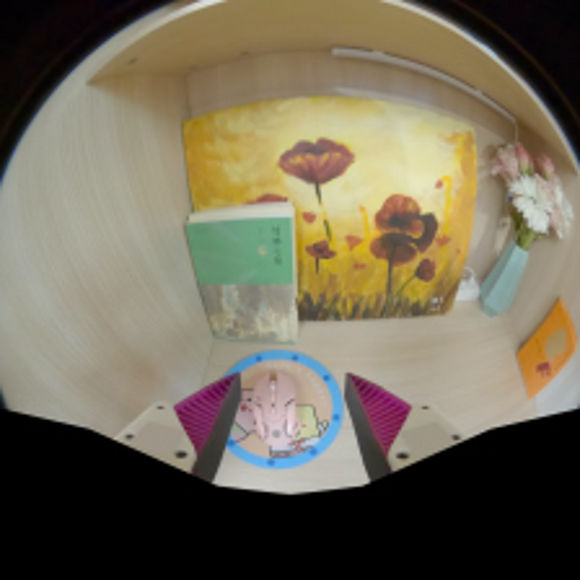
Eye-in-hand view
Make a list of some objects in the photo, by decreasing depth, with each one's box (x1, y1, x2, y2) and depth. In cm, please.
white plastic adapter: [456, 267, 479, 300], 42.3 cm
green book: [186, 202, 298, 342], 33.4 cm
blue round mat: [228, 350, 344, 469], 32.3 cm
pink toy: [254, 370, 300, 445], 32.0 cm
yellow poppy painting: [184, 96, 476, 321], 30.1 cm

